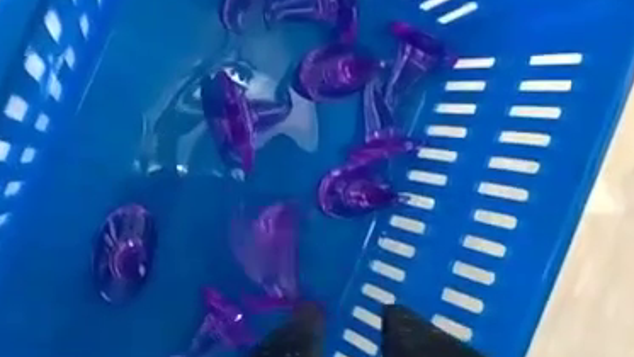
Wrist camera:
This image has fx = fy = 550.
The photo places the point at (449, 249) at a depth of 14.0 cm.
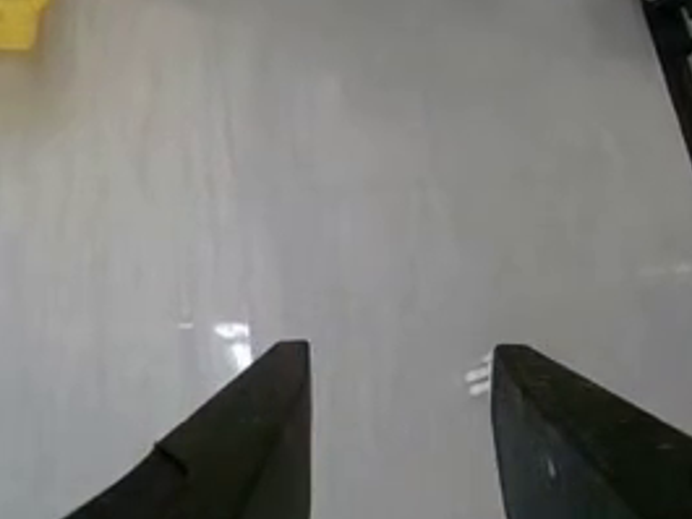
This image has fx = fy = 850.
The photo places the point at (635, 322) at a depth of 39.9 cm.
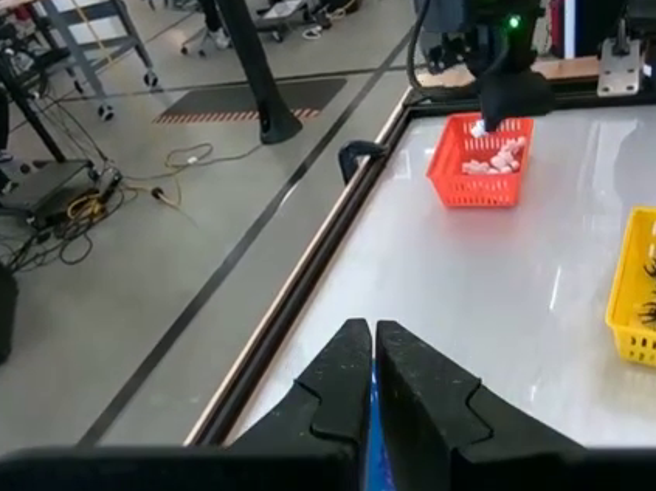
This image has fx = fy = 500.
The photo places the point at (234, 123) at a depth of 343.6 cm.
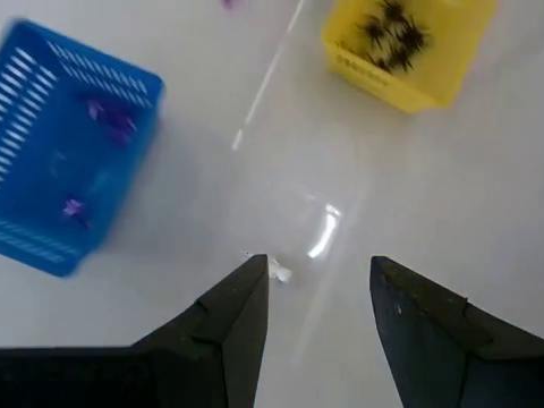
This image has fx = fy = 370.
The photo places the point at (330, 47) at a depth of 28.3 cm.
